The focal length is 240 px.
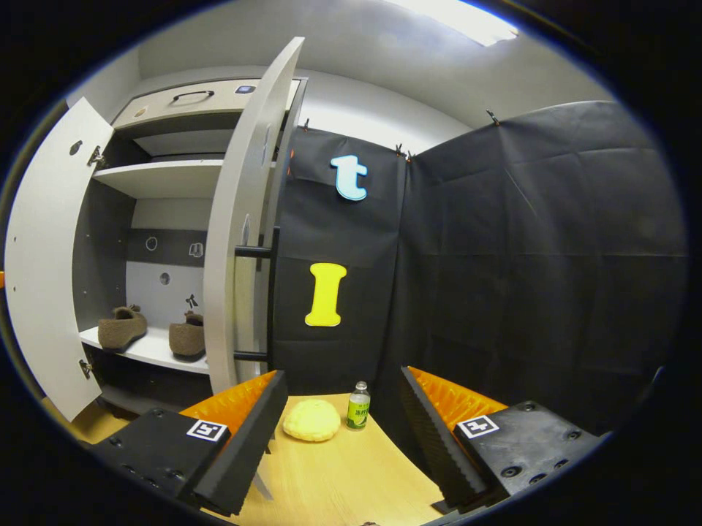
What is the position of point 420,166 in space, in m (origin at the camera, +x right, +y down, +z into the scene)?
(0.367, -0.572, 1.072)

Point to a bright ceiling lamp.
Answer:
(455, 18)

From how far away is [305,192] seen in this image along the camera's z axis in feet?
3.387

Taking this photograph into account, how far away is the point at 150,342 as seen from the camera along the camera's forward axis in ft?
1.175

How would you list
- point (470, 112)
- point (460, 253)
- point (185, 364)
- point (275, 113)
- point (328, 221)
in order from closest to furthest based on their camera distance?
point (275, 113) → point (185, 364) → point (460, 253) → point (328, 221) → point (470, 112)

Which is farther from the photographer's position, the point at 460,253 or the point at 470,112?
the point at 470,112

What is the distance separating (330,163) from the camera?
1071 mm

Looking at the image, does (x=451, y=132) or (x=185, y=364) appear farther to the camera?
(x=451, y=132)

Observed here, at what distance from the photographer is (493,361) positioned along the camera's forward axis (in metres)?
0.584

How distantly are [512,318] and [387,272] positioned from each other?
68.9 centimetres

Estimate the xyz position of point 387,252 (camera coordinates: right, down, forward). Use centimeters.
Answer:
(18.4, -6.1, 116.4)

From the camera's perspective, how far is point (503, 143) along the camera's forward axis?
0.609 metres

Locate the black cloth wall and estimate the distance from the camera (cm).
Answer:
(529,256), 54.6 cm

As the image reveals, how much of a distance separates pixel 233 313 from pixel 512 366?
757mm

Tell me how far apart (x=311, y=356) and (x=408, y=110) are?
203.3cm

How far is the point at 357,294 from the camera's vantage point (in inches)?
44.24

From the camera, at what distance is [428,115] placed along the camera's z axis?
1487 millimetres

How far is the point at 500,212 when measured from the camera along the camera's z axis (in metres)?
0.649

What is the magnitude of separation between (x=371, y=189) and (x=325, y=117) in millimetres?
620
